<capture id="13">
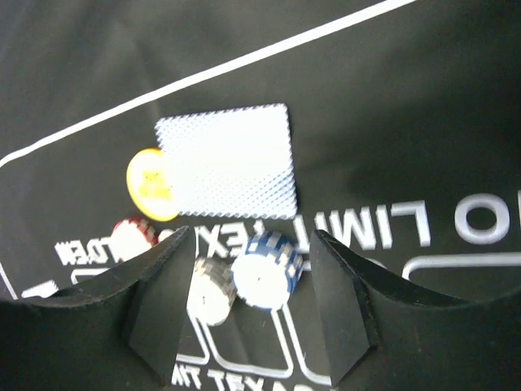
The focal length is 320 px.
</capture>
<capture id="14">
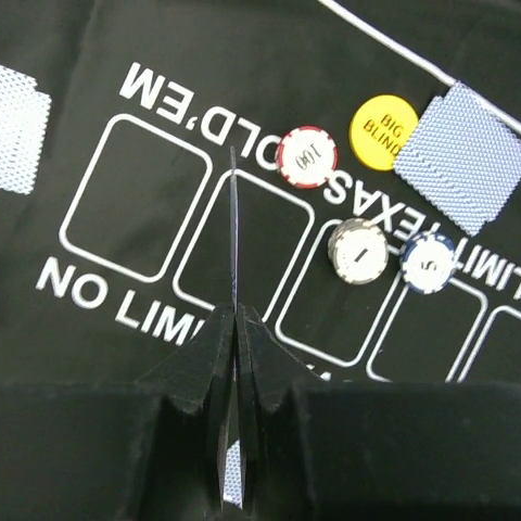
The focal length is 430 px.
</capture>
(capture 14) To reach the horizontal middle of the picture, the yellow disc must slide left.
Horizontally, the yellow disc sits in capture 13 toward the left.
